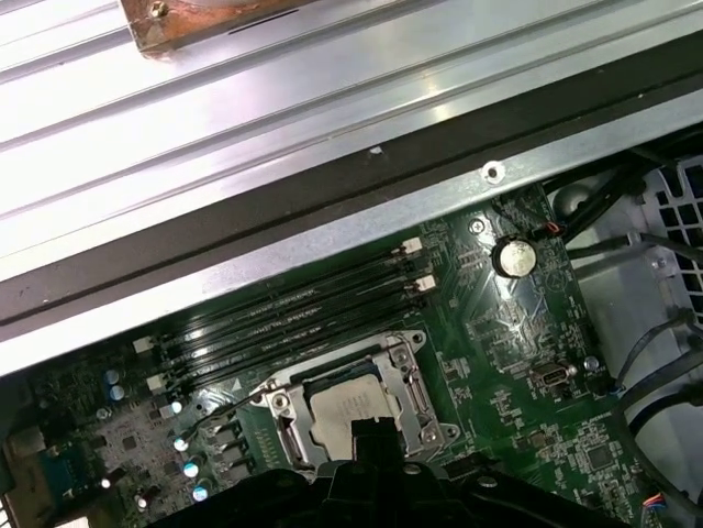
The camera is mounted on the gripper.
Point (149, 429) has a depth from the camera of 238 millimetres.
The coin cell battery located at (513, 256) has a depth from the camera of 238 millimetres.
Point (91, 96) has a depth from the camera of 258 millimetres.
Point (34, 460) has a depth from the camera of 220 millimetres.
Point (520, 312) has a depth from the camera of 243 millimetres.
